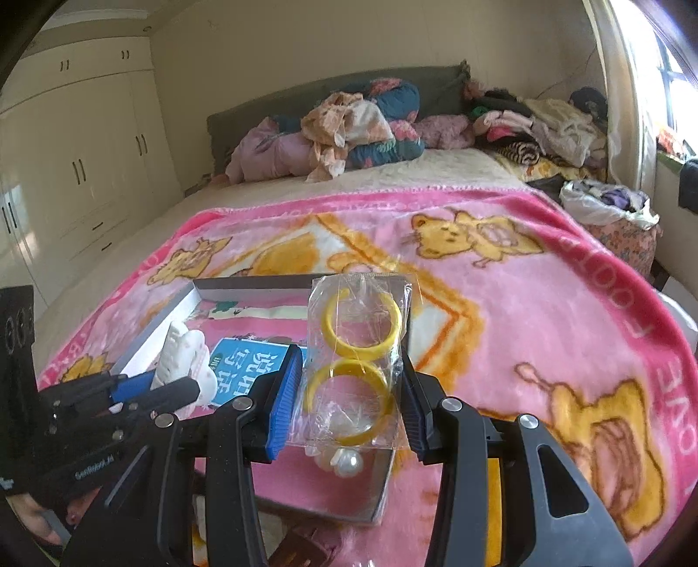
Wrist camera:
Query: Please compute the straight-line distance between the pink bear blanket at [545, 313] and the comb at [181, 355]. Say it as you would aloud.
Result: thirty-three centimetres
Query: Estimate, in the real 3D scene, the distance from the spot at pixel [263, 202] to the spot at pixel [364, 162]. Say it as you would aloud.
Result: forty-six centimetres
Query: camera to the comb at [181, 355] distance pls
Say it as you would aloud.
Result: fourteen centimetres
Query: Who's closer to the camera, the pink bear blanket at [545, 313] or the spot at pixel [541, 124]?
Result: the pink bear blanket at [545, 313]
Query: Is the camera closer to the spot at pixel [263, 202] than to the spot at pixel [154, 270]? Yes or no?
Result: no
Query: How far is the spot at pixel [497, 292] from me, looking through this camera? Say it as you would aloud.
Result: twenty-seven centimetres
Query: Do you think the spot at pixel [364, 162] or the spot at pixel [420, 402] is closer to the camera?
Result: the spot at pixel [420, 402]
Query: How far off is the spot at pixel [351, 268] from whoever took this picture? Say it as you would aloud.
Result: thirty-eight centimetres
